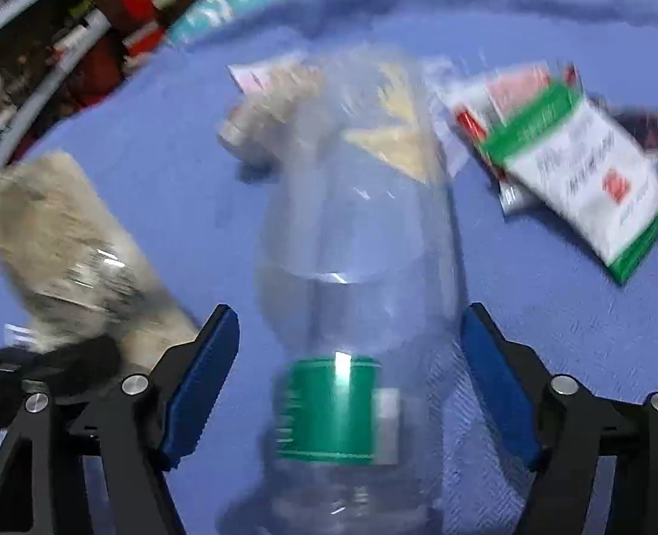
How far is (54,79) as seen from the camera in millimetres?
997

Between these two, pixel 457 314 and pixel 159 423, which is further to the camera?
pixel 457 314

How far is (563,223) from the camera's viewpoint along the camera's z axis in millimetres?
142

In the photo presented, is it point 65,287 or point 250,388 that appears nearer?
point 65,287

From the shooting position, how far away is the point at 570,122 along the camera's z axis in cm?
13.4

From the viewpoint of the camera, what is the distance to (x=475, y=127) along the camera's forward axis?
0.546 ft

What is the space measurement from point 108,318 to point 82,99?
182.5 centimetres

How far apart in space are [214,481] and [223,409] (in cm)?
3.4

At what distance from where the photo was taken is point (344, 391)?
0.324ft

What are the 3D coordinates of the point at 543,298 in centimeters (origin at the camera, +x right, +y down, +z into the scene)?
(8.6, 1.5, 13.1)

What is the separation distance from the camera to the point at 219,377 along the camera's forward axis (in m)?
0.098

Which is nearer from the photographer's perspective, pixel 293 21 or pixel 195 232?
pixel 195 232

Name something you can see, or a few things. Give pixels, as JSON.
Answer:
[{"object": "clear plastic bottle", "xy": [349, 286]}]

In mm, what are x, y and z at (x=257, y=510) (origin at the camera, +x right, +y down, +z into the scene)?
(-30, 99, 124)

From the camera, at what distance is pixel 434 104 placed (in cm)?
21.2

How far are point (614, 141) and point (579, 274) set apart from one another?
0.067 metres

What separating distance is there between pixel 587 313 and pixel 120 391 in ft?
0.515

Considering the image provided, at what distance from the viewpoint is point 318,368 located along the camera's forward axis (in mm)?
103
